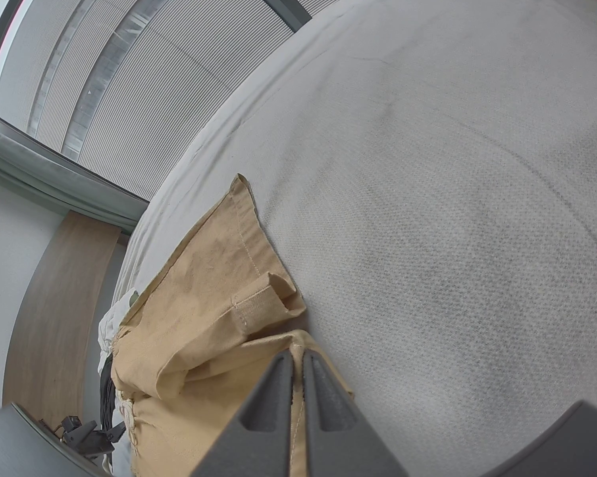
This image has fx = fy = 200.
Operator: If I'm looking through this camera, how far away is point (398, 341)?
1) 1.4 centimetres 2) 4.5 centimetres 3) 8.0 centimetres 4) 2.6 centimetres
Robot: 3)
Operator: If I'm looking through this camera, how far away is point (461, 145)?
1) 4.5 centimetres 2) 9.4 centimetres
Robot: 2)
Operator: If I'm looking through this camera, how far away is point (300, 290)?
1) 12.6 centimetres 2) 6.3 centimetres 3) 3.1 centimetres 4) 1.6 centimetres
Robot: 1)
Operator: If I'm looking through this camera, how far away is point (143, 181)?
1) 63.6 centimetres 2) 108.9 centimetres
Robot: 2)
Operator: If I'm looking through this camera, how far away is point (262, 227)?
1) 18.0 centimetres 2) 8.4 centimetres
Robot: 1)
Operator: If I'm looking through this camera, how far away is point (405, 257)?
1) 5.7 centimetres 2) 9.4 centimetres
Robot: 2)
